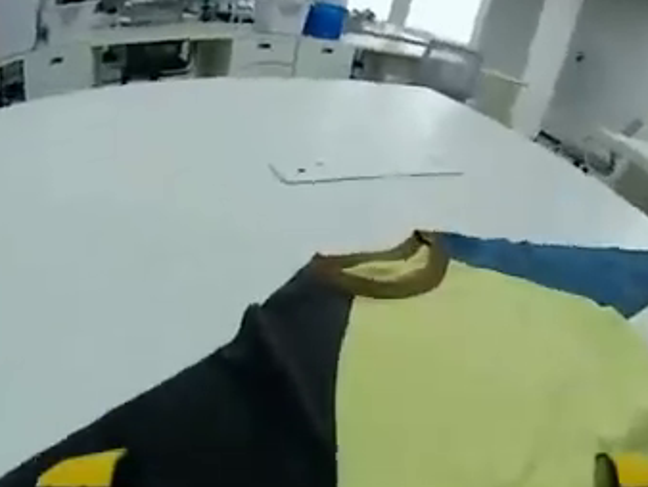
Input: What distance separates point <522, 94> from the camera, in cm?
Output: 384 centimeters.
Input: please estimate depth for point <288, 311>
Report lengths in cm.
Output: 29 centimeters.
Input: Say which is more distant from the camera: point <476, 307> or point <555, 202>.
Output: Point <555, 202>.
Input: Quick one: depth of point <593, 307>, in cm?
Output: 34 centimeters.
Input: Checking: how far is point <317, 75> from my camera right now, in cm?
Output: 241 centimeters.
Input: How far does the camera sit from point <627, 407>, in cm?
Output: 24 centimeters.
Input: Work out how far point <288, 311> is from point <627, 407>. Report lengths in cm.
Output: 28 centimeters.
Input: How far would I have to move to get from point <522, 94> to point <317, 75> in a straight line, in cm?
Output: 267 centimeters.
